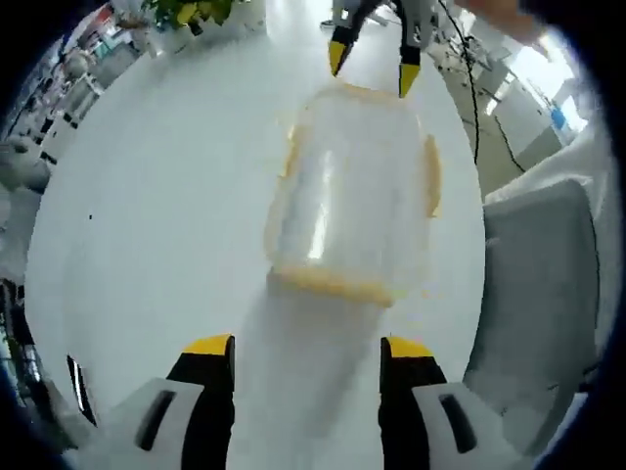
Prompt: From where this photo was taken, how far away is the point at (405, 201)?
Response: about 209 millimetres

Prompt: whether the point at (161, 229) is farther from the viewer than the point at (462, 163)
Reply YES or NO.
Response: NO

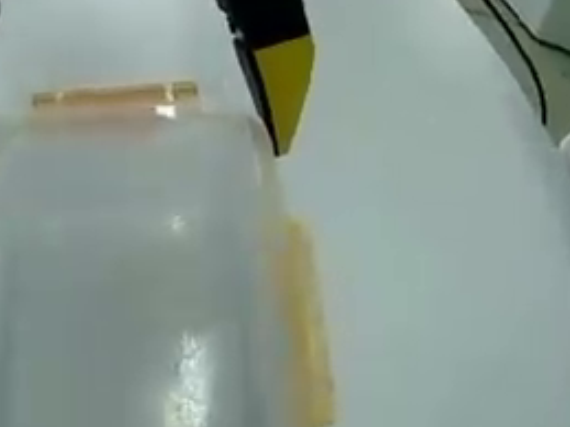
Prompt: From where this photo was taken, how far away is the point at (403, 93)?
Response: about 312 millimetres

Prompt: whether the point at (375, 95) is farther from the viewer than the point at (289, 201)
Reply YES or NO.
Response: YES

